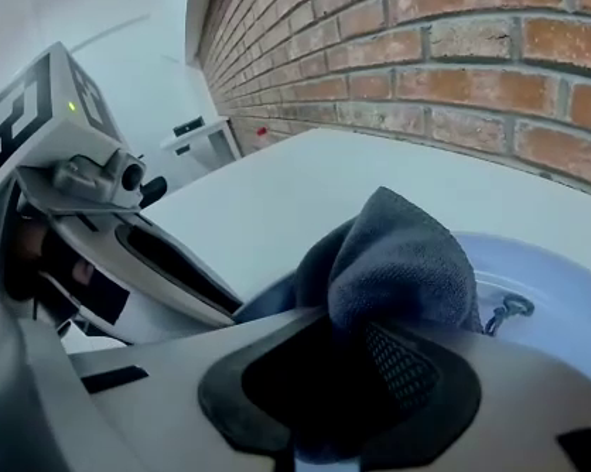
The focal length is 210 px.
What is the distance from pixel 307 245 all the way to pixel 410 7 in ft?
1.13

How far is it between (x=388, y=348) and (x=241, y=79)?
1.19 m

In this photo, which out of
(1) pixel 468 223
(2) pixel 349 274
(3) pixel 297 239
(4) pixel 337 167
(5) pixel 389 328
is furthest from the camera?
(4) pixel 337 167

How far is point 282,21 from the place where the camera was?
402 mm

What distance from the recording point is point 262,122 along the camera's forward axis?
0.93 meters

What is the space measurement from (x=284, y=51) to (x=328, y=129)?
27.1 centimetres

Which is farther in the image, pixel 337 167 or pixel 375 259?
pixel 337 167

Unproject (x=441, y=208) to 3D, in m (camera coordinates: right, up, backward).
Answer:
(0.151, 0.025, -0.187)

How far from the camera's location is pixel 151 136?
1969mm

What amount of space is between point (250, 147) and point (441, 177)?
4.612ft

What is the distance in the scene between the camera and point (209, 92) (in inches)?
74.80

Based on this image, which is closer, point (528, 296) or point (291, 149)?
point (528, 296)

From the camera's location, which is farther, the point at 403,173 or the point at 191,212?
the point at 191,212

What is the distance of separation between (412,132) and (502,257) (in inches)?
11.11

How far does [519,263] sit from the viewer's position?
0.08 metres

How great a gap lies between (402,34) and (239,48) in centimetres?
84.5

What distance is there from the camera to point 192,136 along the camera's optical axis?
157.0cm

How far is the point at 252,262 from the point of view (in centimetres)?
22.7

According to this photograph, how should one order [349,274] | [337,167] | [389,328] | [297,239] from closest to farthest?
[389,328]
[349,274]
[297,239]
[337,167]

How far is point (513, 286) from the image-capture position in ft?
0.28

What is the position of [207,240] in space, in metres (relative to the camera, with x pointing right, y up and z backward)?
(-0.116, -0.008, -0.282)

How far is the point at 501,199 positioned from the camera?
159 mm

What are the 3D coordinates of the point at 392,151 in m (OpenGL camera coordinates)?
(0.154, 0.135, -0.300)
